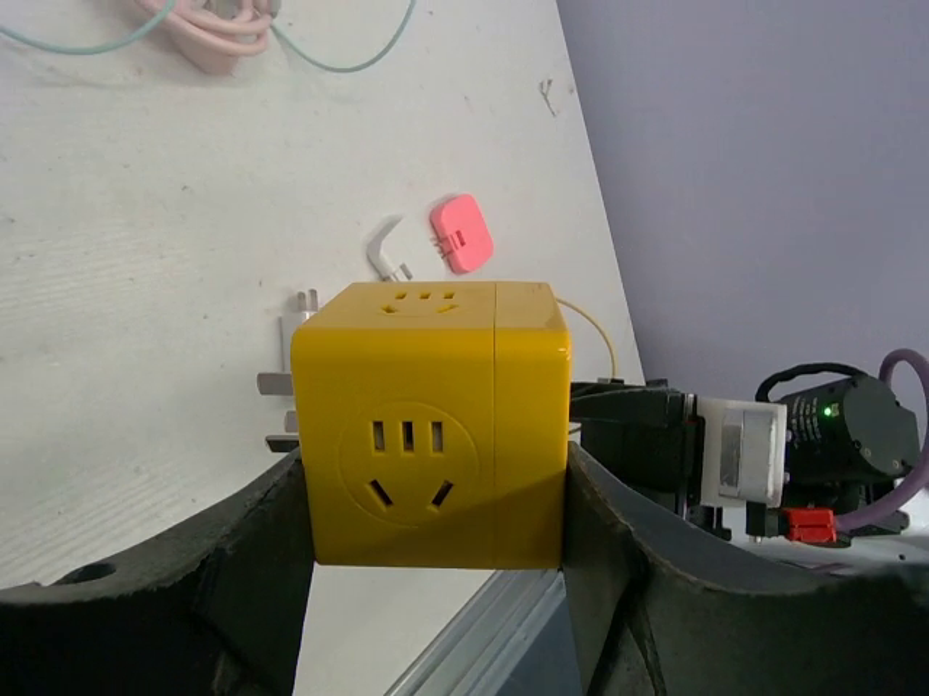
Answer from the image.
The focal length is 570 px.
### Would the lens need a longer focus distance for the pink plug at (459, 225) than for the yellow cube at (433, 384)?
yes

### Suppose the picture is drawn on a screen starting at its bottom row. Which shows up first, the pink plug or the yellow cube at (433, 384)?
the yellow cube

